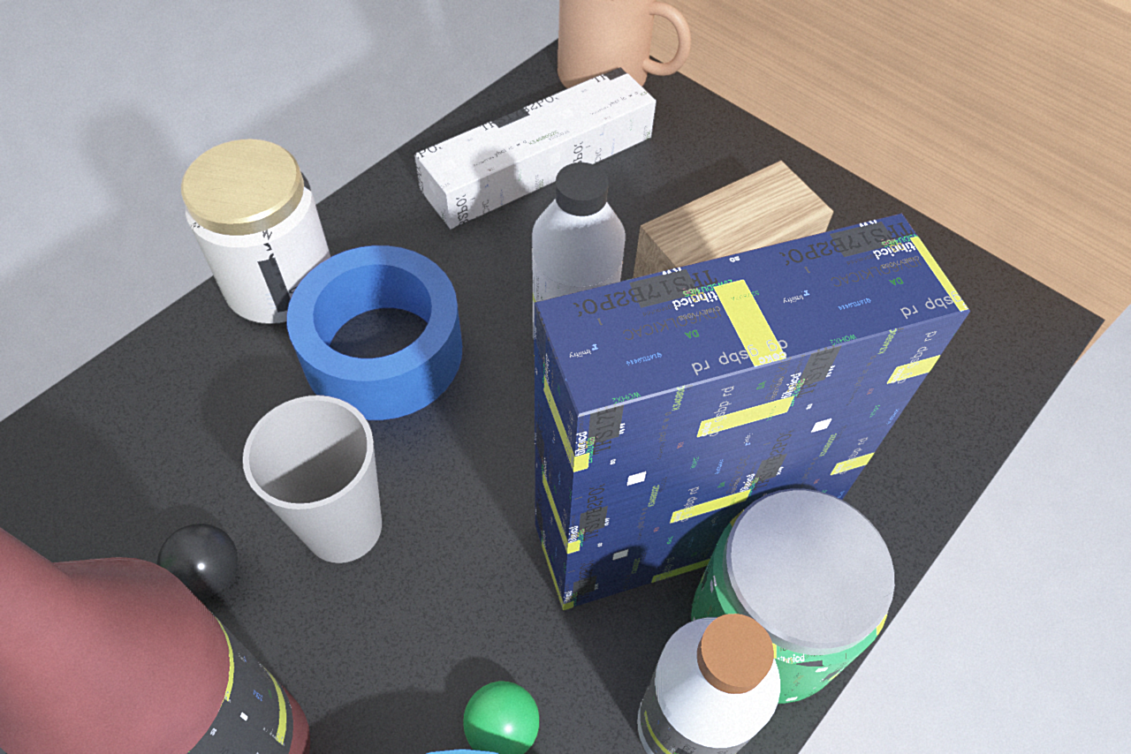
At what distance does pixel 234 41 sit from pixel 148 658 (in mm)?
2041

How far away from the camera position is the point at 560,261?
20.84 inches

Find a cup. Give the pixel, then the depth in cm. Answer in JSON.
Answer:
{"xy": [316, 468], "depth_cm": 53.0}

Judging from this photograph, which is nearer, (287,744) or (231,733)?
(231,733)

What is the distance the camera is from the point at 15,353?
1.581 metres

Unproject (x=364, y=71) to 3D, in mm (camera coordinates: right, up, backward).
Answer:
(-448, 681, -2004)

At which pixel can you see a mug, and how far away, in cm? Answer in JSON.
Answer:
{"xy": [614, 39], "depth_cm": 71.2}

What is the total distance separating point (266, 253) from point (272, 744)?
294 millimetres

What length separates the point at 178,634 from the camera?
1.043 feet

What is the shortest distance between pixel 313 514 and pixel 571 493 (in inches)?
5.77

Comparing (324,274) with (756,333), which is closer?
(756,333)

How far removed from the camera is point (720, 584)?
1.474 feet

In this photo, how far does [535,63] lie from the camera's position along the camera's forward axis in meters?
0.788

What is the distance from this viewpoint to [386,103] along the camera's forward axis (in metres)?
1.951

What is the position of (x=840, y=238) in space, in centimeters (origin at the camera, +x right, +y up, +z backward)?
(11.8, 5.9, -38.4)

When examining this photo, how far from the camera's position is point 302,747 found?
0.467 m

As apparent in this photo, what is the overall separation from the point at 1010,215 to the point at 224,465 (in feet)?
2.031

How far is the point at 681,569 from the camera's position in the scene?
1.746 ft

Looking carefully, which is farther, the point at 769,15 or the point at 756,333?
the point at 769,15
